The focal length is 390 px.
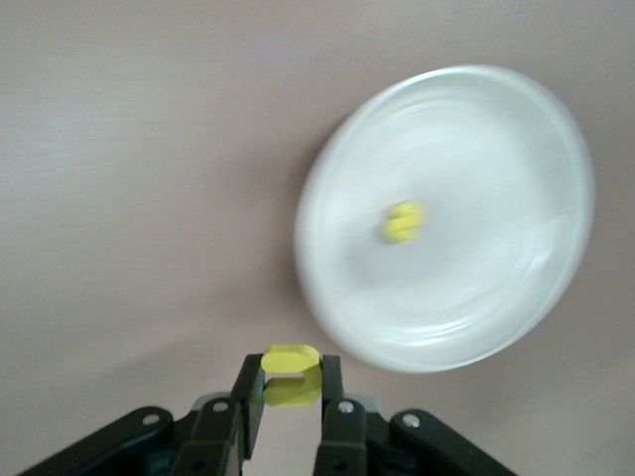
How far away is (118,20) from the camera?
204 millimetres

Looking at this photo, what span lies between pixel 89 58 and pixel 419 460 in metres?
0.241

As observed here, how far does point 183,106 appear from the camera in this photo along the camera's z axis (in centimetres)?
22.0

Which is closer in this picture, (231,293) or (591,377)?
(231,293)

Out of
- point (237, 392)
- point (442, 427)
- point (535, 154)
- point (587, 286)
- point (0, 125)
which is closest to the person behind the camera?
point (442, 427)

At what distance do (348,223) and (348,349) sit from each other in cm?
8.6

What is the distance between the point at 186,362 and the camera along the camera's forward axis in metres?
0.260

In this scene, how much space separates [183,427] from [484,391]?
277 mm

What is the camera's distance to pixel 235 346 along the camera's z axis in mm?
264

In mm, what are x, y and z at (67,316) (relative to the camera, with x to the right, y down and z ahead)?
(-158, 48, 238)

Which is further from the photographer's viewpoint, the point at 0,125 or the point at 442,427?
the point at 0,125

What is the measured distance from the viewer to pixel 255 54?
8.66 inches

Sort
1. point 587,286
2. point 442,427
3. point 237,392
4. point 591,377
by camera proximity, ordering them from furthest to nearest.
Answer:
point 591,377, point 587,286, point 237,392, point 442,427

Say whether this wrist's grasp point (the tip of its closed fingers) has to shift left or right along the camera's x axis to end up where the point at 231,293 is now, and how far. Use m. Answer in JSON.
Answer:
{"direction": "left", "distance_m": 0.047}

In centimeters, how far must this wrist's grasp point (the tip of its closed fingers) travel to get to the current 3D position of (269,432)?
15.2

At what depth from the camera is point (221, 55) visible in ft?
0.712

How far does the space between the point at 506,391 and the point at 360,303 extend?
0.166 meters

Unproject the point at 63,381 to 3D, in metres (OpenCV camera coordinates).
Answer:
(-0.167, 0.092, 0.247)

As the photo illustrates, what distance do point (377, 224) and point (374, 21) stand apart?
123 mm

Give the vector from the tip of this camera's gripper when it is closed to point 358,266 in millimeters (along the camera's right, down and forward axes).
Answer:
(36, -42, 92)

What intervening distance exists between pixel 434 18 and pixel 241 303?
218 mm

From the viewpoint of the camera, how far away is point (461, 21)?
238 millimetres

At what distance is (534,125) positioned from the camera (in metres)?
0.244

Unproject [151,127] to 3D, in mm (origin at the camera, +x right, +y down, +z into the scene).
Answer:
(-97, -65, 220)

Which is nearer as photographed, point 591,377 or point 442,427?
point 442,427

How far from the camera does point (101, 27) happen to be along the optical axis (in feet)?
0.666

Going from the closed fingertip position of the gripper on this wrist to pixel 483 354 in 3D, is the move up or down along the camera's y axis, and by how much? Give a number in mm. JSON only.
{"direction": "down", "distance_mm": 23}
